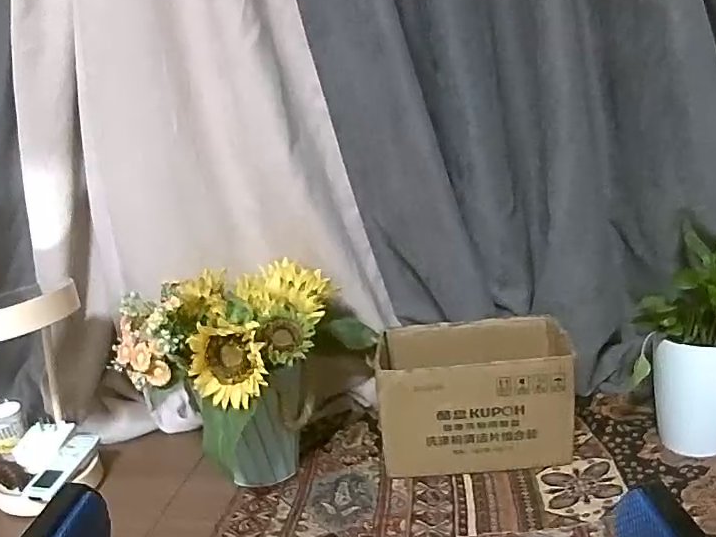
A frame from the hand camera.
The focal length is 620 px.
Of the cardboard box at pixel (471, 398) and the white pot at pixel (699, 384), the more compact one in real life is the white pot.
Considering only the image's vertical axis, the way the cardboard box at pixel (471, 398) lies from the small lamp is down.
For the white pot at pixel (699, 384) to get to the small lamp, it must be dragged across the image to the left.
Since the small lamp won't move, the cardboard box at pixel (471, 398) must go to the left in the image to meet it.
